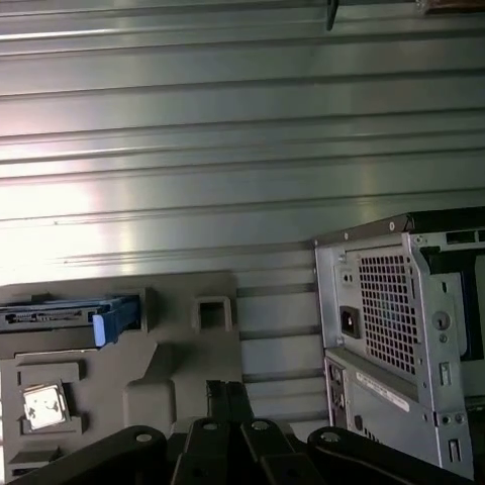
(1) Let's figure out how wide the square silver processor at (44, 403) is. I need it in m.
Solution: 0.036 meters
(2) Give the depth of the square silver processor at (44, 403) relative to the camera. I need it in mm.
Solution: 344 millimeters
